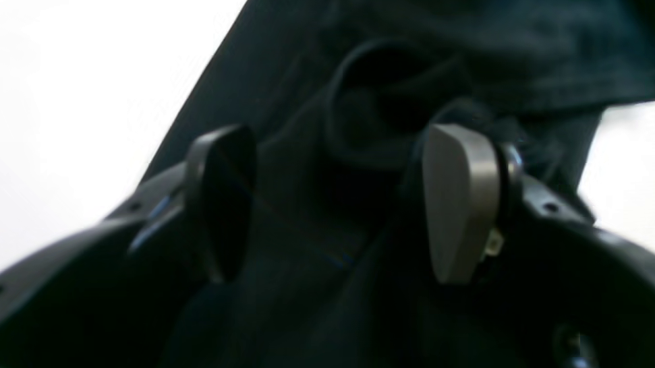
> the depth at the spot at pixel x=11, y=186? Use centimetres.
~17.7 centimetres.
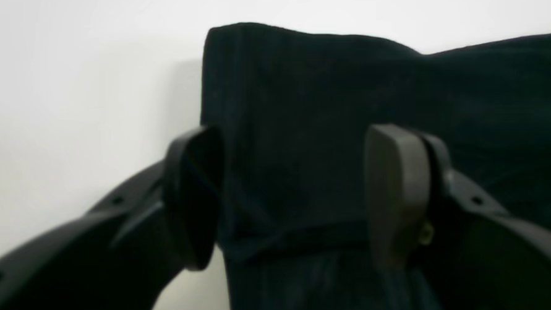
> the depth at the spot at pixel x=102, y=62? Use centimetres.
~20.9 centimetres.
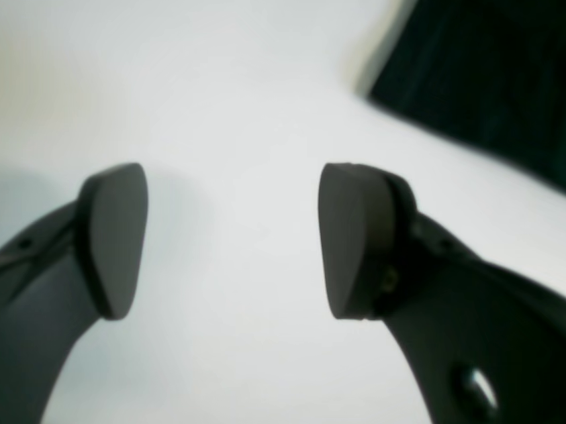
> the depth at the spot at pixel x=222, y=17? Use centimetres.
~19.0 centimetres.
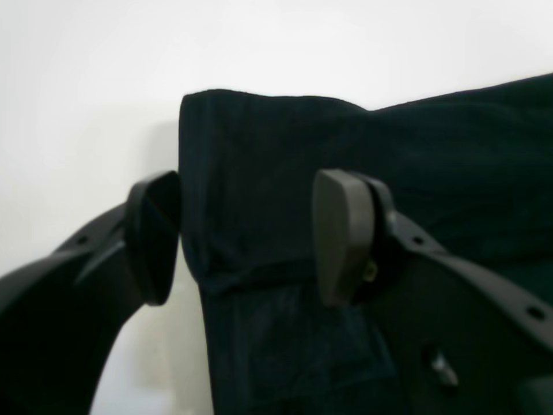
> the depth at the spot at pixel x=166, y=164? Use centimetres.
~19.4 centimetres.
